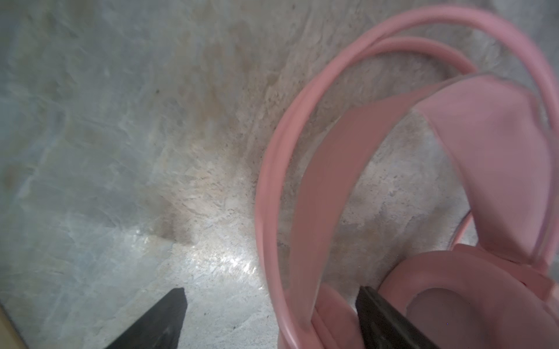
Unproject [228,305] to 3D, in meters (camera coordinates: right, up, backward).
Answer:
(-0.029, -0.078, -0.136)

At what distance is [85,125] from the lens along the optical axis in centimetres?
8.3

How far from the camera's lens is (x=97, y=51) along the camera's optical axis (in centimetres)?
7.7

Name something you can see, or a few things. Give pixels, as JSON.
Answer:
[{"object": "pink headset", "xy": [498, 151]}]

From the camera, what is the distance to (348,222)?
14.0cm

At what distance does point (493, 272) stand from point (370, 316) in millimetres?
103

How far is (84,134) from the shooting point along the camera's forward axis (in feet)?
0.277

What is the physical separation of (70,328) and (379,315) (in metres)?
0.164

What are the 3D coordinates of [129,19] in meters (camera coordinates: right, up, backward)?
(-0.055, 0.061, -0.076)

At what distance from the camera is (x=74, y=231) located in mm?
96

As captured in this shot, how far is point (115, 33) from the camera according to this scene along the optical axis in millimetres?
76

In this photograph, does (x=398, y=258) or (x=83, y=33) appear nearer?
(x=83, y=33)

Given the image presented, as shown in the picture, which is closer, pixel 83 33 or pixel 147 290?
pixel 83 33

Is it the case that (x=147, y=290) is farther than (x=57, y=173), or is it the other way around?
(x=147, y=290)

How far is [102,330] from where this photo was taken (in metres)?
0.118

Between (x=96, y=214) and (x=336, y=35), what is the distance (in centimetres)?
14.4

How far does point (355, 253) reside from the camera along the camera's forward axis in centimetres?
15.2

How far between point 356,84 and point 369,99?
12mm
